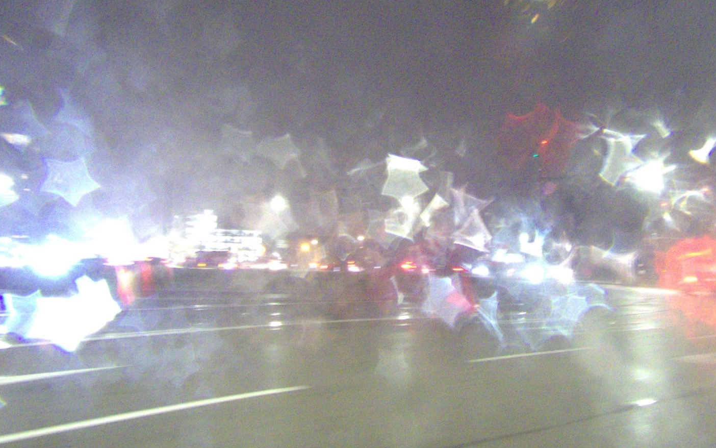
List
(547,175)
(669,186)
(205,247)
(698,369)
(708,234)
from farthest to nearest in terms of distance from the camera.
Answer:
(708,234), (205,247), (547,175), (669,186), (698,369)

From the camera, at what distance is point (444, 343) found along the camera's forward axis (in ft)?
26.9

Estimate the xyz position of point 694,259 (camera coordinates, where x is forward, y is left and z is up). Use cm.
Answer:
(2745, -1822, -191)

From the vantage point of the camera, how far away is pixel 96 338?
7615mm

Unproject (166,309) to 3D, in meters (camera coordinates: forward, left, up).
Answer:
(11.05, 4.28, -1.84)

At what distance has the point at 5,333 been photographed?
25.5ft

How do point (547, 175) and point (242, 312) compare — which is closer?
point (242, 312)

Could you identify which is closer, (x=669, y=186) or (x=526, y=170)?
(x=669, y=186)

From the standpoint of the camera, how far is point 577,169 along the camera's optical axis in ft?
86.6

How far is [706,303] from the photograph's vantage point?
27.0 m

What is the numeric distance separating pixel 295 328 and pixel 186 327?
1930mm

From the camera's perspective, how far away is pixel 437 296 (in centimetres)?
1771

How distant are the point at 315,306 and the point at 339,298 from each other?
2425mm

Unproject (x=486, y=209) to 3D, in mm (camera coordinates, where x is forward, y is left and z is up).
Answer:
(27738, -7059, 757)

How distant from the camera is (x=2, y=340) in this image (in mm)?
7101

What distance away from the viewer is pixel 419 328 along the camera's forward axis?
972 centimetres

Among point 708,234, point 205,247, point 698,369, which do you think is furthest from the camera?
point 708,234

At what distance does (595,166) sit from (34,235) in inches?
982

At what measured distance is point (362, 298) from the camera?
15.7m

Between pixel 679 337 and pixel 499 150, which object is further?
pixel 499 150

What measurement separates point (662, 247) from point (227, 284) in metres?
20.8

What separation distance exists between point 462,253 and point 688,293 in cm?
1235

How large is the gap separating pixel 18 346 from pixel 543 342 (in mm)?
8262
